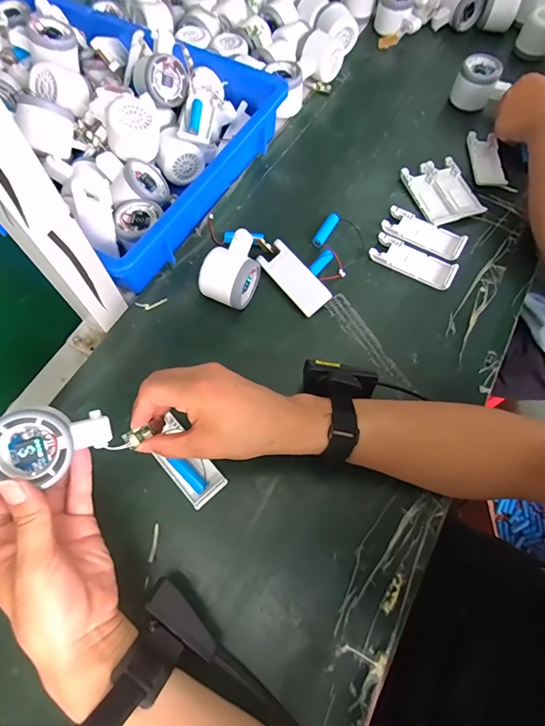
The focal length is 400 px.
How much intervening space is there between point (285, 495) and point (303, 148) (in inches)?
19.81

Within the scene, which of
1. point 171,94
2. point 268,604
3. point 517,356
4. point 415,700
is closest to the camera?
point 268,604

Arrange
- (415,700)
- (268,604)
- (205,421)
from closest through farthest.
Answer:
(205,421) < (268,604) < (415,700)

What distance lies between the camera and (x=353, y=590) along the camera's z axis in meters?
0.361

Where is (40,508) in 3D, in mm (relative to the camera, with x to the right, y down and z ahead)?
(-156, 98, 267)

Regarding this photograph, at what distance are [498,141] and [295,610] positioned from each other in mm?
659

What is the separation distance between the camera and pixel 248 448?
0.325 metres

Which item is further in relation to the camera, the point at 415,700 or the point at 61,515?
the point at 415,700

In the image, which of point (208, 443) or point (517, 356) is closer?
point (208, 443)

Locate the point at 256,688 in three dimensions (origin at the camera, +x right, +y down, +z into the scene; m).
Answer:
(-0.014, 0.276, 0.337)

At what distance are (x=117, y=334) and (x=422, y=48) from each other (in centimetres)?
71.7

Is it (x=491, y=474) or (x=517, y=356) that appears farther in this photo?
(x=517, y=356)

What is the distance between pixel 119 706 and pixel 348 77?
850mm

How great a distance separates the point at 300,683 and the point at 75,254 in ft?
1.373

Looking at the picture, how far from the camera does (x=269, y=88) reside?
21.42 inches

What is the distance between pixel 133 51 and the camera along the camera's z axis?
53.1cm

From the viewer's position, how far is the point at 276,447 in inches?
13.01

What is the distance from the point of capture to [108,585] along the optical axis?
0.990 feet

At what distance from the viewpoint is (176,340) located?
0.459 metres

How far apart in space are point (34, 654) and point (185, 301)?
13.59 inches

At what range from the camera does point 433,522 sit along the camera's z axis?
38.4 centimetres

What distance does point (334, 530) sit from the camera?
38.2 cm

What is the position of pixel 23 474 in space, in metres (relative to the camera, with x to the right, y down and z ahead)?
(-0.173, 0.078, 0.277)
